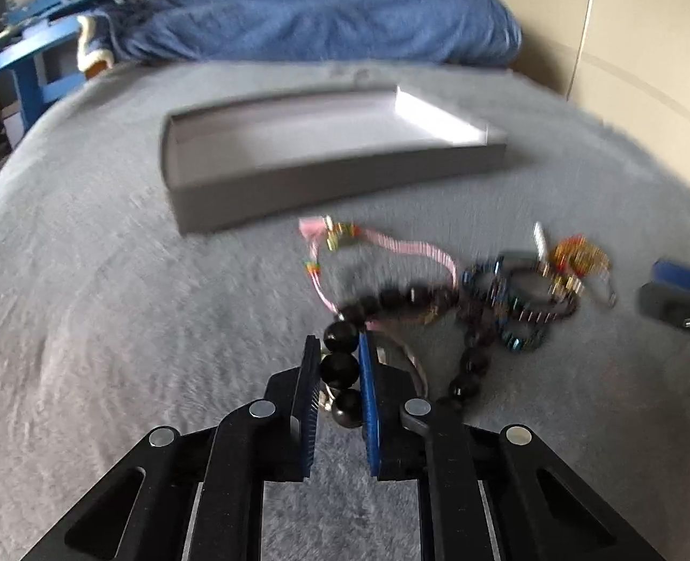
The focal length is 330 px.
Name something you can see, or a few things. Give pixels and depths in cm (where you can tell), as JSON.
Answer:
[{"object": "pink cord bracelet", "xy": [395, 247]}, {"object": "black bead bracelet", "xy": [341, 367]}, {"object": "shallow grey tray", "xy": [341, 177], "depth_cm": 21.5}, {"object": "wardrobe", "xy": [636, 44]}]

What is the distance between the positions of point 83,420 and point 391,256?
19.1 centimetres

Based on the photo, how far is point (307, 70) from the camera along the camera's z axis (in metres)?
0.572

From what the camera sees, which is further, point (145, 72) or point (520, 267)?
point (145, 72)

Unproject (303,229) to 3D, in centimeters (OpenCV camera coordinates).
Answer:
(-2.6, -3.2, 20.3)

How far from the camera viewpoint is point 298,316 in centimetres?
16.2

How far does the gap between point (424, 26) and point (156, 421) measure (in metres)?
1.064

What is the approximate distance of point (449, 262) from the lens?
194 mm

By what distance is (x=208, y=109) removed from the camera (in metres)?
0.296

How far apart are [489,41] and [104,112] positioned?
101.1 centimetres

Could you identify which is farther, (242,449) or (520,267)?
(520,267)

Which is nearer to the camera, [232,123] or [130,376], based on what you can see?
[130,376]

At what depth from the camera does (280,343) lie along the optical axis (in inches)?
5.95

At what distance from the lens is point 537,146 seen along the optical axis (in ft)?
1.234

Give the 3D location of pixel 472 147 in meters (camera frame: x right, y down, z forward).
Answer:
(0.109, -0.112, 0.250)

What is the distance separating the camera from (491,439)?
0.071m

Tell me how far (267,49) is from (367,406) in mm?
936

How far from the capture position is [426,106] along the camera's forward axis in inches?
13.70
